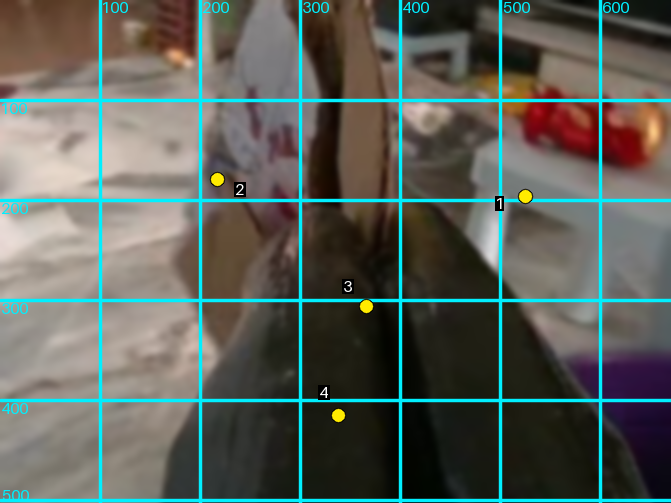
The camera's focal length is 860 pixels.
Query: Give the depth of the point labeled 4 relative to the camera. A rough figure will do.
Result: 62 millimetres
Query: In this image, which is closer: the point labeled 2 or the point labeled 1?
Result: the point labeled 2
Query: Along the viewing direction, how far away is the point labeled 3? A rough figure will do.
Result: 74 millimetres
